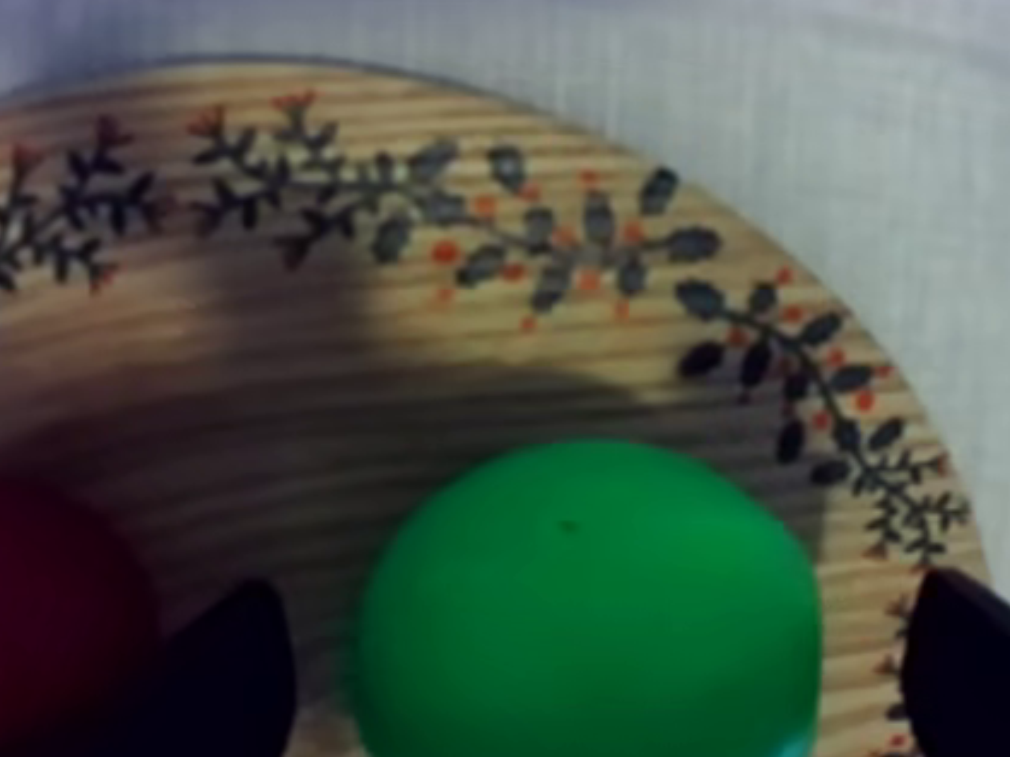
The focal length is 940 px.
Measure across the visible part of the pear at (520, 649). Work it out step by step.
Real span ≈ 6.2 cm
Edge pixels: (350, 649), (820, 649)
Span in pixels = 820 − 350 = 470 px
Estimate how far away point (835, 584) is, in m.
0.178
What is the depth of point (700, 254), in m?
0.147
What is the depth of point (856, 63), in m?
0.160
